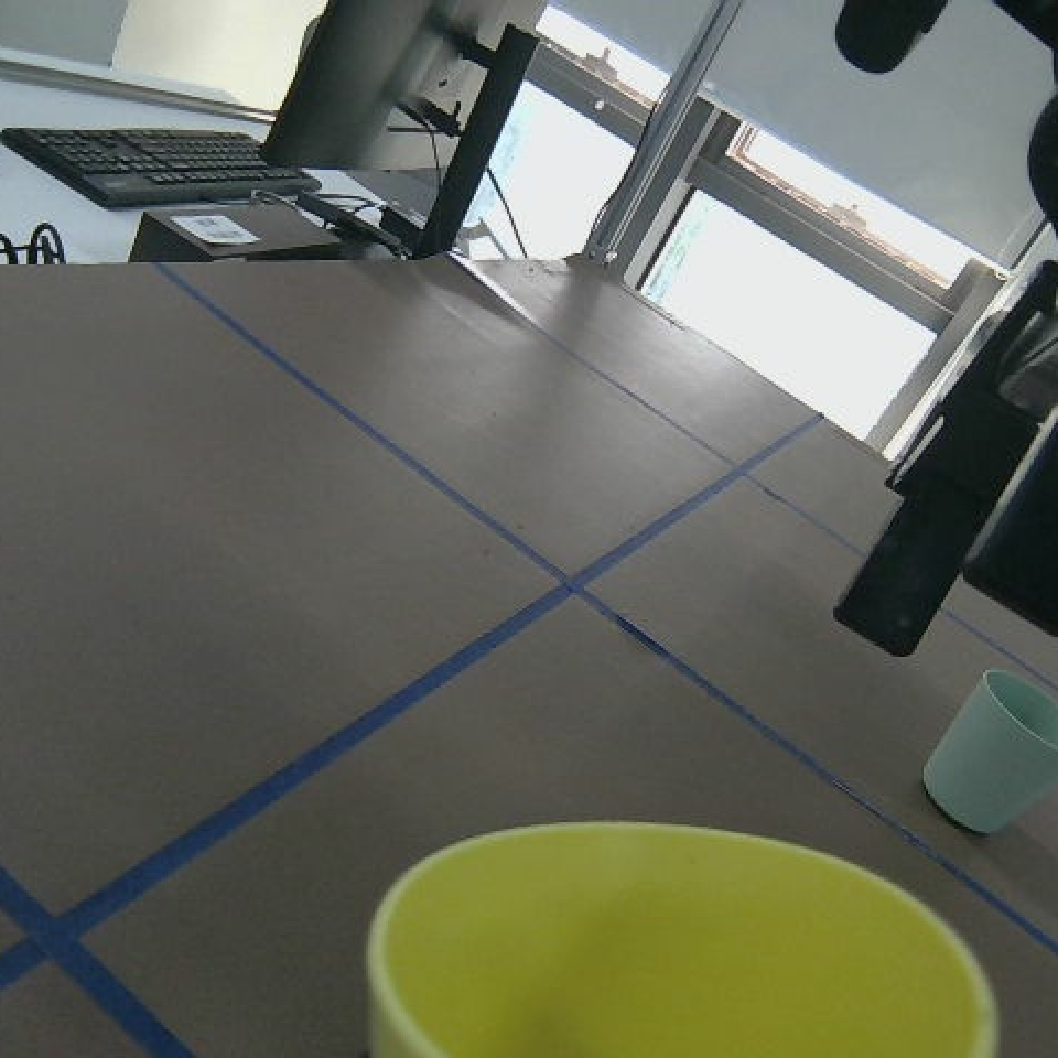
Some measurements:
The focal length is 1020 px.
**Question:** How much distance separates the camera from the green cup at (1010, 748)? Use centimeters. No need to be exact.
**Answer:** 62 cm.

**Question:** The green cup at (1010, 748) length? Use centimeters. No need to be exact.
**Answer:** 10 cm.

